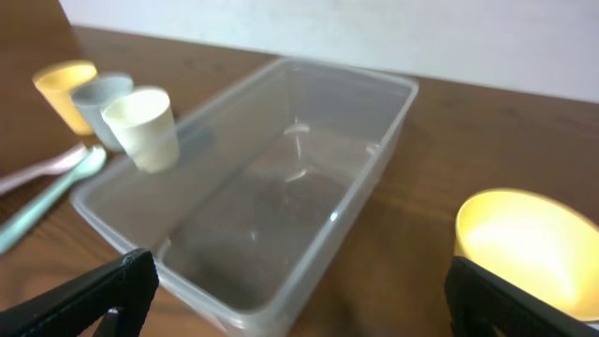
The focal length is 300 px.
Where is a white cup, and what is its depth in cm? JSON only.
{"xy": [148, 122], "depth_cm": 34.7}
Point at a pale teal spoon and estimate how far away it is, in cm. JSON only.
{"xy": [20, 224], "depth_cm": 34.1}
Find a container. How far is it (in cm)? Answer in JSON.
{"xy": [240, 216], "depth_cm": 34.3}
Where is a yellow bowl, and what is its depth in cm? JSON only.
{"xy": [529, 239], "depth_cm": 29.4}
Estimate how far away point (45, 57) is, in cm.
74.5
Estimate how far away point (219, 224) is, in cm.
33.6
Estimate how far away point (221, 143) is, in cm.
36.7
